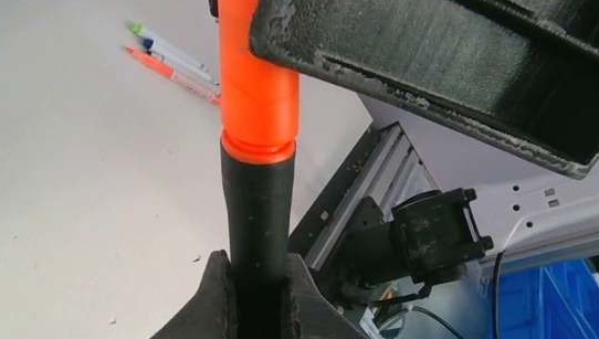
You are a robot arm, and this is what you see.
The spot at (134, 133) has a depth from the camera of 0.39 m.
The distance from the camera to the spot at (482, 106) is 0.11 m.
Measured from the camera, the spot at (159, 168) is 0.39 m away.
